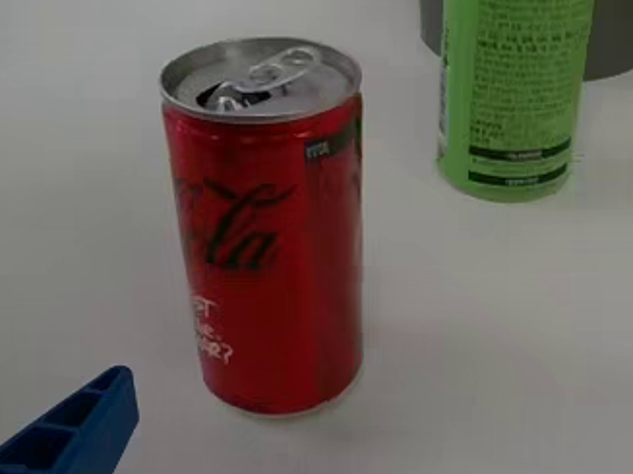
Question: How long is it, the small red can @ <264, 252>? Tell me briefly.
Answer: I'd put the small red can @ <264, 252> at 11.0 cm.

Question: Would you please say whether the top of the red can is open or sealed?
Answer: The top of the red can is open.

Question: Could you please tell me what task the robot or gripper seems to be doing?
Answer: The gripper seems to be approaching a red drink can, perhaps to pick it up.

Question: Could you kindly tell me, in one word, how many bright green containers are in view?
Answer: One

